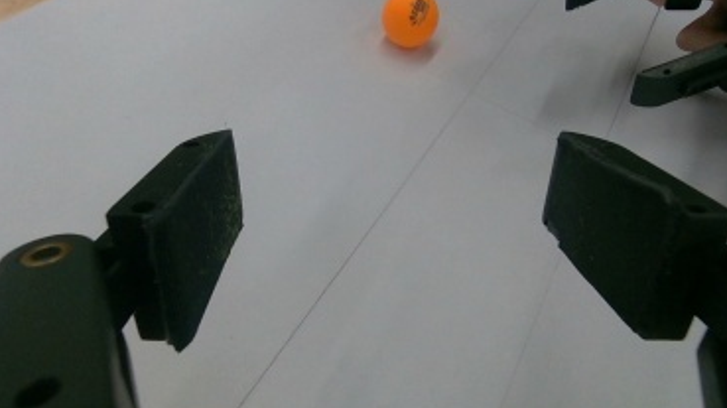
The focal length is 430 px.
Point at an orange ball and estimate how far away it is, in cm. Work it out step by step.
Location: (410, 8)
Endpoints: (383, 17), (438, 17)
Size in the image = 438 - 383 = 55 px
Actual size ≈ 3.8 cm
Depth = focal length · actual size / size in the image = 430 · 3.8 / 55 = 29.7 cm
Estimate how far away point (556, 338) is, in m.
0.20
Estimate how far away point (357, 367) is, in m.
0.18
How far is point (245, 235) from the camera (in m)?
0.22
